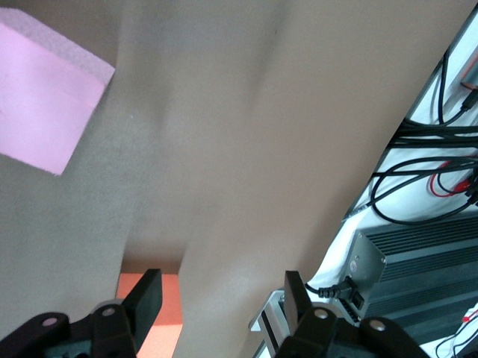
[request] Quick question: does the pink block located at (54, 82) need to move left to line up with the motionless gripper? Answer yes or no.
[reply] no
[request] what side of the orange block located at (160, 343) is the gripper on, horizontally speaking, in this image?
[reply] right
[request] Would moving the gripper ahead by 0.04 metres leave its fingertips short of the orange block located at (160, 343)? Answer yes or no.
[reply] yes
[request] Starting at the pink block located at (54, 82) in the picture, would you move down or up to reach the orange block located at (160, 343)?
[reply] down
